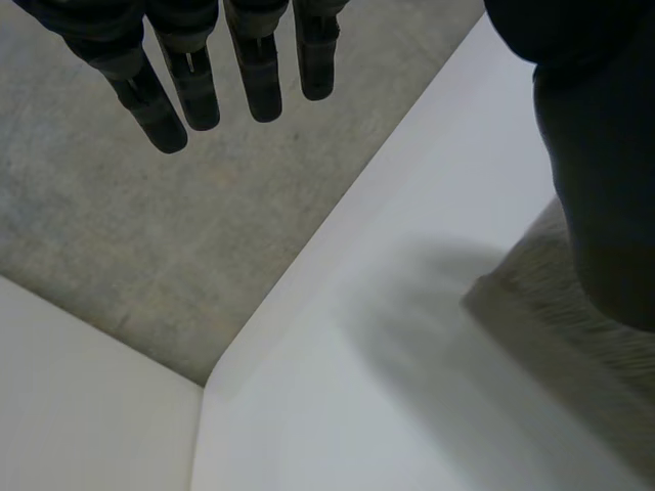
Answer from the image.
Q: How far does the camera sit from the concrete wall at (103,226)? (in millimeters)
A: 504 mm
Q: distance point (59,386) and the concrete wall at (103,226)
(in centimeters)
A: 20.1 cm
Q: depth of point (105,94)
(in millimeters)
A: 475 mm
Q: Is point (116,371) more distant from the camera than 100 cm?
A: Nope
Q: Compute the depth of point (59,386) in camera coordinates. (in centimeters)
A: 38.6 cm
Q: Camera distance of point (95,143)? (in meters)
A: 0.483 m
